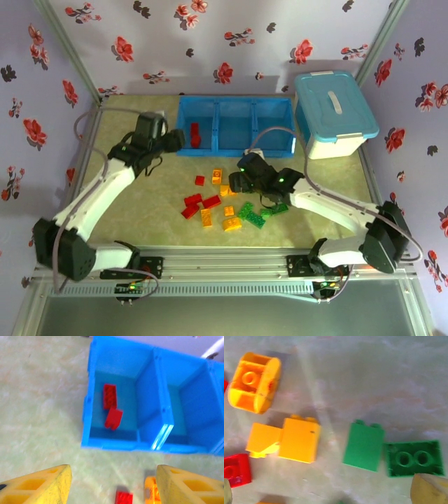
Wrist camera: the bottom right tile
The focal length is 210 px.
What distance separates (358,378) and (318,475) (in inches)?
4.49

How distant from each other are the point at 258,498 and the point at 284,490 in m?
0.03

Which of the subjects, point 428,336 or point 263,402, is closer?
point 263,402

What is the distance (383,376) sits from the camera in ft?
0.78

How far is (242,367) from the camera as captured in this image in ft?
0.68

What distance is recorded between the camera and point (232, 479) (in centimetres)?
21.5

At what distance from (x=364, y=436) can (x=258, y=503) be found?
0.13 m

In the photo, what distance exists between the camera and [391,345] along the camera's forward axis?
0.791ft

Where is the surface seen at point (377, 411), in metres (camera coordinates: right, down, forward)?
(0.044, -0.009, 0.233)

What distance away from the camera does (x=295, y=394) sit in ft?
0.80

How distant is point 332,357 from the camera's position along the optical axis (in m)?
0.24

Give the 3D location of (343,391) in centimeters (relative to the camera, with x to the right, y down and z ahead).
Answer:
(0.8, -3.2, 23.9)

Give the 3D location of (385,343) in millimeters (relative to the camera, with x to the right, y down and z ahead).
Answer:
(56, -88, 242)

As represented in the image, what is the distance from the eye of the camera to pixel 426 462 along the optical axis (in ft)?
0.67

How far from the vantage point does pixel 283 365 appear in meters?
0.25

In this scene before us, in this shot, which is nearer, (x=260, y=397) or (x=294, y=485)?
(x=260, y=397)

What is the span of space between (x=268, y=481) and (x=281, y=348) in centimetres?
15.5

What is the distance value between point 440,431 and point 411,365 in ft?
0.25

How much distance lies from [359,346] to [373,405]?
71 mm

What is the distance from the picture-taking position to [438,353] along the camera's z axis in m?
0.24

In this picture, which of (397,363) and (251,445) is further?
(397,363)
